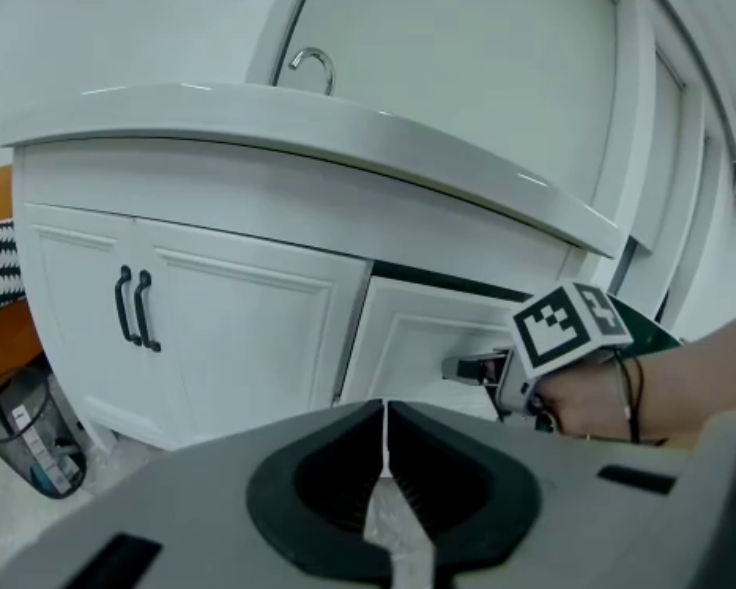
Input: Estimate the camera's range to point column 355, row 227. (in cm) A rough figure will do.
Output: 25 cm.
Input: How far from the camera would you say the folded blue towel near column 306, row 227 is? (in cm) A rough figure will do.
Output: I can't find the folded blue towel in this picture.
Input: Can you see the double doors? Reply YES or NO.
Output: YES.
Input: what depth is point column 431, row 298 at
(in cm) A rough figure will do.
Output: 28 cm.
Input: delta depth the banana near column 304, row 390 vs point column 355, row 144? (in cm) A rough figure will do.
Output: I can't spot any banana.
